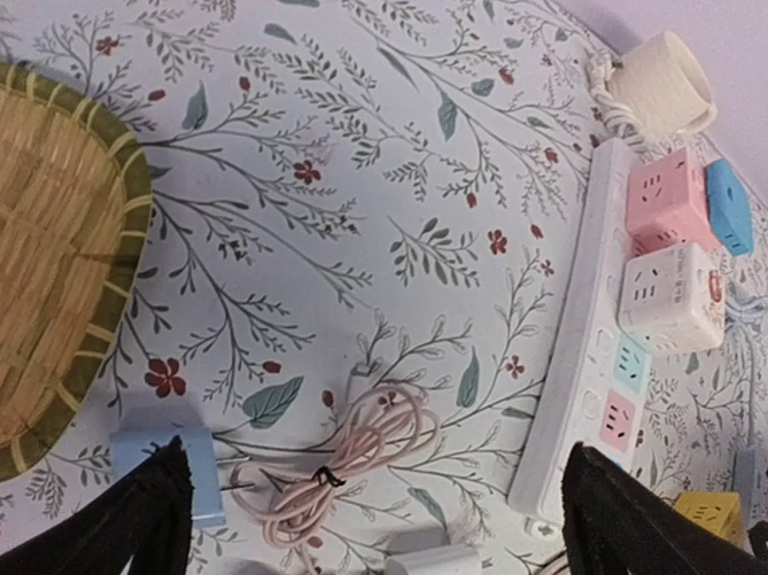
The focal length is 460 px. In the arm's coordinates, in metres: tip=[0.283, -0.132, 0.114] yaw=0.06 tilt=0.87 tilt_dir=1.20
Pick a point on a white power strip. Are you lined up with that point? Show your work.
White power strip: at (593, 397)
Going straight down, the gripper lands at: (265, 433)
Error right in the picture ≈ 0.184 m
Error up in the picture ≈ 0.011 m
Picture right, in the arm's axes = (cos(yaw), sin(yaw)) = (cos(0.06), sin(0.06)) = (0.998, 0.060)
Picture up, in the arm's axes = (-sin(yaw), cos(yaw)) = (-0.060, 0.998)
Move = error right × picture right + error up × picture up = 0.184 × (0.998, 0.060) + 0.011 × (-0.060, 0.998) = (0.183, 0.022) m
Target = tip + move = (0.283, -0.132) + (0.183, 0.022) = (0.466, -0.110) m
Distance to move = √(0.183² + 0.022²) = 0.184 m
Lined up (within 0.02 m)? 0.184 ≥ 0.02, so no
